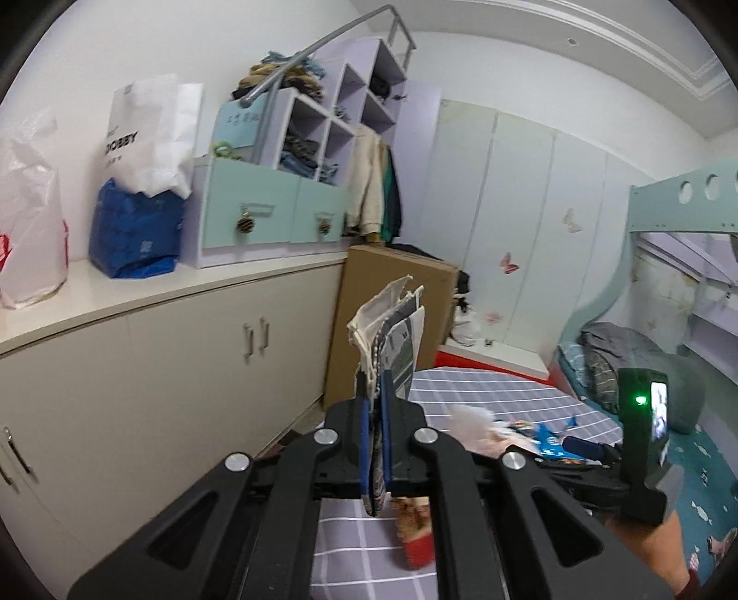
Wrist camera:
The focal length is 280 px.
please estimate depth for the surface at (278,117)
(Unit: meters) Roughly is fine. 0.72 meters
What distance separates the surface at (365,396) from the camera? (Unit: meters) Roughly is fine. 0.10 meters
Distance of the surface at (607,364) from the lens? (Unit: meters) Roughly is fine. 1.00 meters
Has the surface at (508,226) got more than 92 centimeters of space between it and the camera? yes
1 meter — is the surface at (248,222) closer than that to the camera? yes
